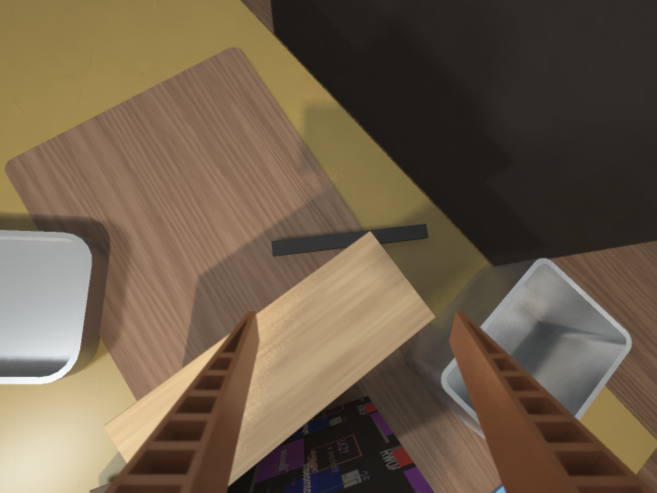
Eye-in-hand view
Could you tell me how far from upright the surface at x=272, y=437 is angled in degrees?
90
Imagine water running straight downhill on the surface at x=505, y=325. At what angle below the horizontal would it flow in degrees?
0
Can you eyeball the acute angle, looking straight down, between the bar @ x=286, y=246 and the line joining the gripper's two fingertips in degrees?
8
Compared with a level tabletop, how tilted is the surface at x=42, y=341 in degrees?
0
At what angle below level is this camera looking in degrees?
80
